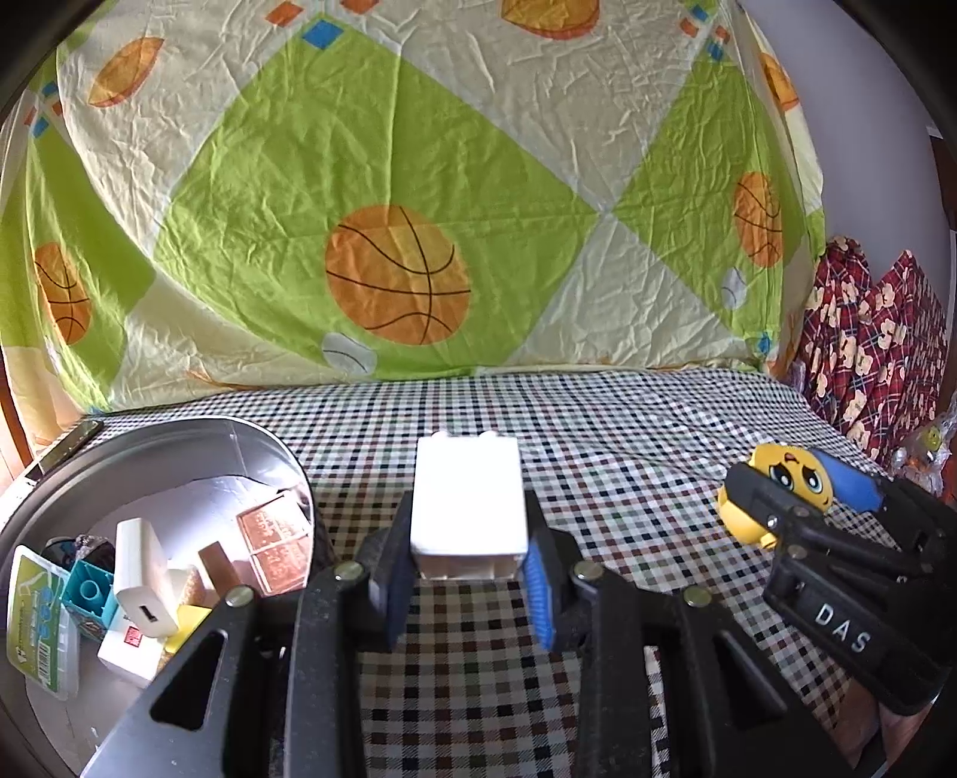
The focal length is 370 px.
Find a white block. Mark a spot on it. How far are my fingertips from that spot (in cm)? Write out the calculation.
Where the fingertips would meet: at (467, 504), depth ~ 13.1 cm
White block: at (470, 528), depth ~ 9.5 cm
Ahead = object depth - fingertip depth = 9.5 - 13.1 = -3.6 cm
Right of the fingertips ~ 0.1 cm
Down from the fingertips ~ -0.3 cm
Distance = sqrt(ahead**2 + right**2 + down**2) = sqrt((-3.6)**2 + 0.1**2 + (-0.3)**2) = 3.6 cm
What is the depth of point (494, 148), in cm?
31.4
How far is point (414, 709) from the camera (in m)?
0.120
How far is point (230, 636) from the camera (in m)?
0.051
